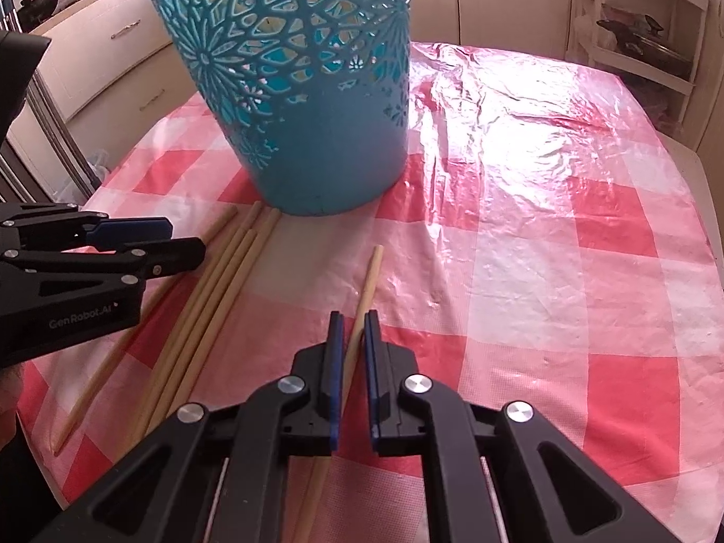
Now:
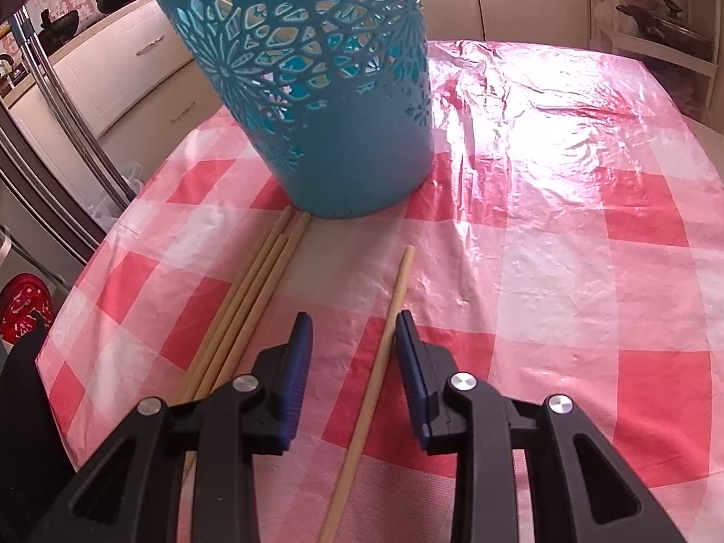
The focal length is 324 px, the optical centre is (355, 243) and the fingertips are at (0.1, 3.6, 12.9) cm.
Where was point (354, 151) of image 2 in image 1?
[330, 148]
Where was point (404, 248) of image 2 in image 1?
[373, 248]
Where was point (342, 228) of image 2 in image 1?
[312, 225]
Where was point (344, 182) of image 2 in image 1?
[317, 179]
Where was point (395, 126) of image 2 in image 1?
[372, 125]
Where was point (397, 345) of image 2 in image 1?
[364, 345]
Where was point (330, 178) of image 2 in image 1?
[304, 174]
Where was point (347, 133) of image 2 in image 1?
[324, 130]
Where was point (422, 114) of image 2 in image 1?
[400, 115]
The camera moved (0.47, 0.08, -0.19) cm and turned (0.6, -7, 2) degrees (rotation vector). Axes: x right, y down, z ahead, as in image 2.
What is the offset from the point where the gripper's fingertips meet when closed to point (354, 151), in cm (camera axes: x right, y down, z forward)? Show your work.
Match in image 1: (330, 148)
Lens distortion: too large to triangulate
Estimated depth ≈ 14.4 cm
Right of the camera = (x − centre x) × depth ÷ focal length = (354 − 355) × 14.4 ÷ 324 = 0.0 cm
Down from the camera = (y − centre y) × depth ÷ focal length = (151 − 243) × 14.4 ÷ 324 = -4.1 cm
From the fingertips = (right, down, depth) − fingertips = (0.0, -4.1, 14.4) − (0.1, 3.6, 12.9) = (-0.1, -7.7, 1.5) cm
Would the fingertips close on that exact spot? no
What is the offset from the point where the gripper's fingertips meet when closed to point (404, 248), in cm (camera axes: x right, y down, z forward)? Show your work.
Match in image 1: (373, 248)
Lens distortion: small
With the camera's turn undone = (373, 248) rotated by (-0.6, 7, -2) degrees = (413, 250)
Shift in x = 413 − 404 = 9 px, too small to triangulate
Estimated depth ≈ 15.5 cm
Right of the camera = (x − centre x) × depth ÷ focal length = (404 − 355) × 15.5 ÷ 324 = 2.3 cm
Down from the camera = (y − centre y) × depth ÷ focal length = (248 − 243) × 15.5 ÷ 324 = 0.2 cm
From the fingertips = (right, down, depth) − fingertips = (2.3, 0.2, 15.5) − (0.1, 3.6, 12.9) = (2.2, -3.4, 2.6) cm
Would the fingertips close on that exact spot? no
